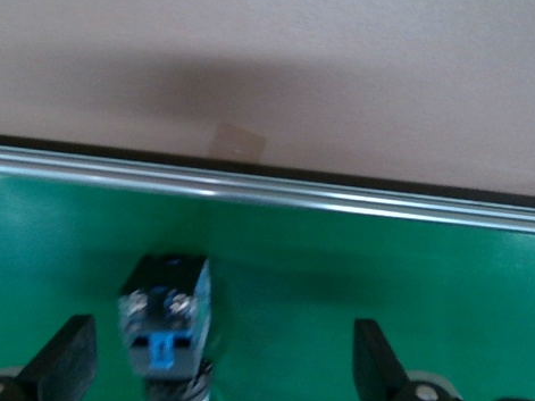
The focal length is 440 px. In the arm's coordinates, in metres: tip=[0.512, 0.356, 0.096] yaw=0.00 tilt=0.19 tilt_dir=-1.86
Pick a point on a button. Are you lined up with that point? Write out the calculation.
Button: pixel (164, 337)
Where the gripper would land: (236, 279)
Gap right in the picture ≈ -0.027 m
Gap up in the picture ≈ -0.011 m
Picture right, in the arm's axes = (cos(yaw), sin(yaw)) = (cos(0.00), sin(0.00)) = (1.000, 0.000)
Picture up, in the arm's axes = (-sin(yaw), cos(yaw)) = (0.000, 1.000)
Move = gap right × picture right + gap up × picture up = -0.027 × (1.000, 0.000) + (-0.011) × (0.000, 1.000) = (-0.027, -0.011) m
Target = tip + move = (0.512, 0.356) + (-0.027, -0.011) = (0.485, 0.345) m
Distance to move = √((-0.027)² + (-0.011)²) = 0.029 m
Lined up (within 0.02 m)? 0.029 ≥ 0.02, so no
